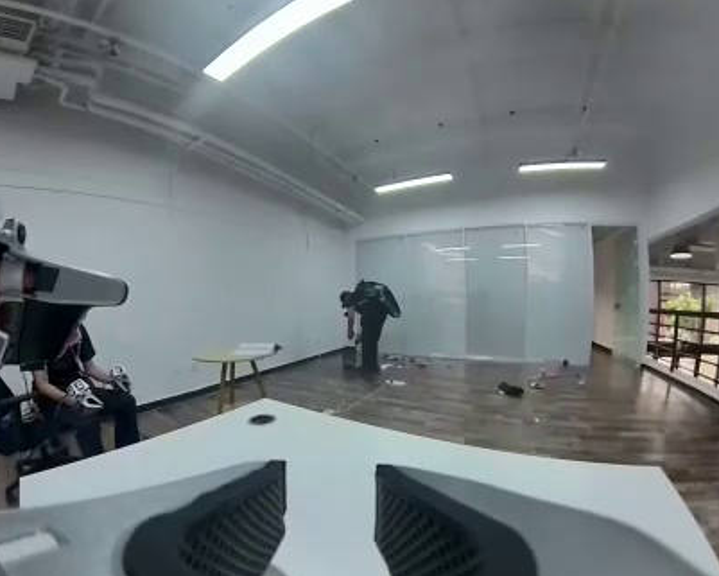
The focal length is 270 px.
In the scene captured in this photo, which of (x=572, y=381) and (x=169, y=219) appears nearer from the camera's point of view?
(x=169, y=219)

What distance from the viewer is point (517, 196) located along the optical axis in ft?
12.973

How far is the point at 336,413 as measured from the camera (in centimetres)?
215.4

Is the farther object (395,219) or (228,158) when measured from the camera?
(395,219)

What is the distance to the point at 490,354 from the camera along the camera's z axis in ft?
13.027

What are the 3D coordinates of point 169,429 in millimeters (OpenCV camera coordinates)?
(-1464, 1046, 1607)

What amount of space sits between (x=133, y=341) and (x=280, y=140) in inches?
117.04

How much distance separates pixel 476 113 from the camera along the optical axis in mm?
3229

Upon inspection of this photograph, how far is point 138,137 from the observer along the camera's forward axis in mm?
1984

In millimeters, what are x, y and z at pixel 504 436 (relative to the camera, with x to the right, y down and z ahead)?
(1069, 1015, 1658)

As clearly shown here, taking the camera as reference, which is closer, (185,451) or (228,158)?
(185,451)

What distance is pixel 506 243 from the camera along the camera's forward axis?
4.001 meters

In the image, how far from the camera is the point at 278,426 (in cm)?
49.5

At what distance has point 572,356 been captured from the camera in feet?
11.310

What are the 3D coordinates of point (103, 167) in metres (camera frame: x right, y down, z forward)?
(-2.092, -1.131, 1.708)

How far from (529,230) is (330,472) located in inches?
177.98

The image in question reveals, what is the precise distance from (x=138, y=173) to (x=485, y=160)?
4.599 m

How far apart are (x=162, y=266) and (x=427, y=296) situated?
3.740 meters

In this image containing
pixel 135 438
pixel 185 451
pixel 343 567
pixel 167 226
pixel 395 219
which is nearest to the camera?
pixel 343 567

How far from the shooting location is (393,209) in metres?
4.835

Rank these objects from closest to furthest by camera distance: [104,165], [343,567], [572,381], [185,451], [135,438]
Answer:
1. [343,567]
2. [185,451]
3. [135,438]
4. [104,165]
5. [572,381]

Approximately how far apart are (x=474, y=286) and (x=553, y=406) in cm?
232.8

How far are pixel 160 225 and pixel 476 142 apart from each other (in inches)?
154.42
